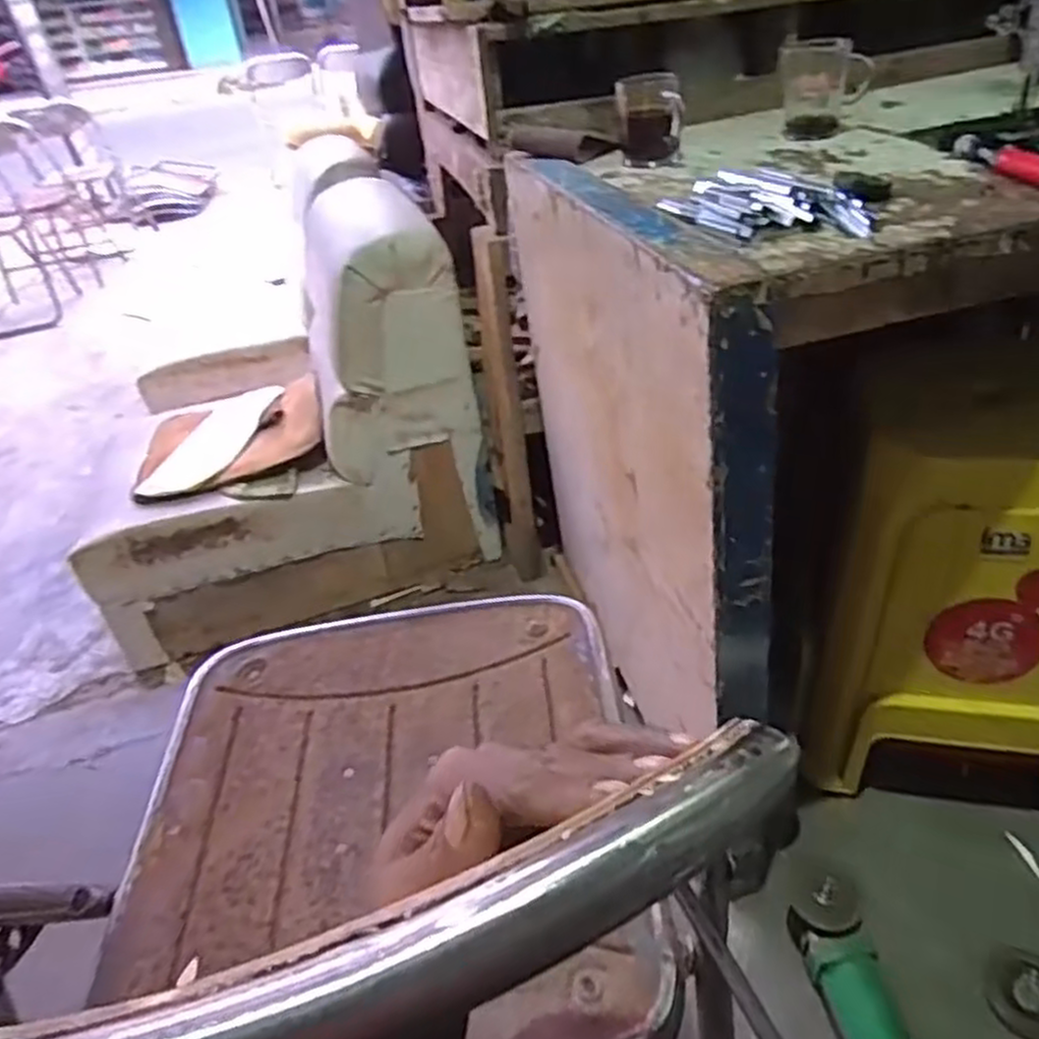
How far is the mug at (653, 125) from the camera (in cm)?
85.9
